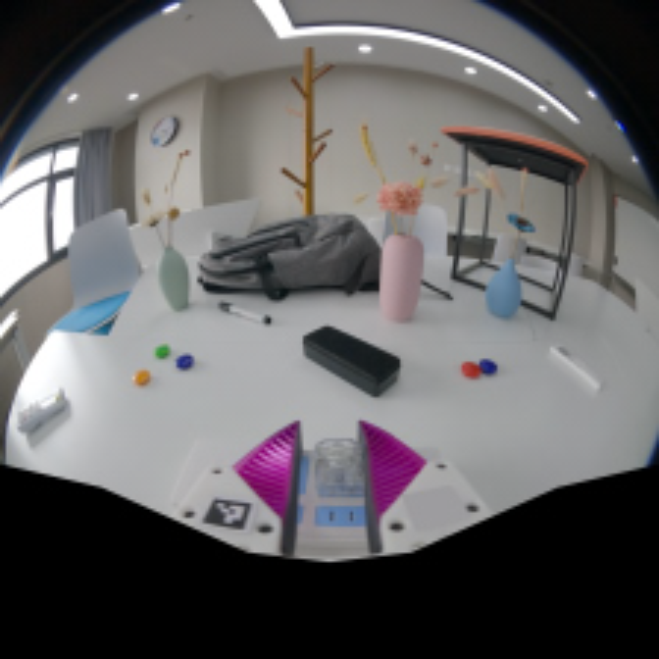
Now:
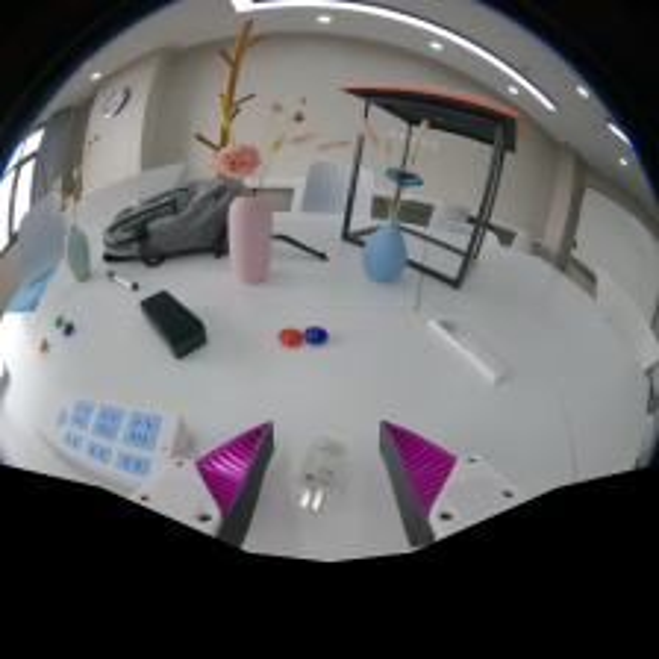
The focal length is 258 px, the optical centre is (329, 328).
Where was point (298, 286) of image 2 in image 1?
[445, 324]
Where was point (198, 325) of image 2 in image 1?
[395, 360]
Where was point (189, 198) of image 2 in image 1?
[312, 232]
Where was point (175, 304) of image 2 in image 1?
[351, 340]
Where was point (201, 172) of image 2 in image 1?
[266, 210]
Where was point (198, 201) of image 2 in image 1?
[324, 236]
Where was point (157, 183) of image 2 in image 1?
[232, 218]
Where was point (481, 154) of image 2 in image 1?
[527, 181]
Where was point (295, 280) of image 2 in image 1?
[438, 318]
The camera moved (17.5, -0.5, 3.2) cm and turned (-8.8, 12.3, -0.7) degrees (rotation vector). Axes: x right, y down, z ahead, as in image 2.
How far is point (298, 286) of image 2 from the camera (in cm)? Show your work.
In image 1: (445, 324)
Lens distortion: too large to triangulate
Depth ≈ 45.8 cm
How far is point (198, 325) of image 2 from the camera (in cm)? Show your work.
In image 1: (395, 360)
Lens distortion: too large to triangulate
Depth ≈ 28.9 cm
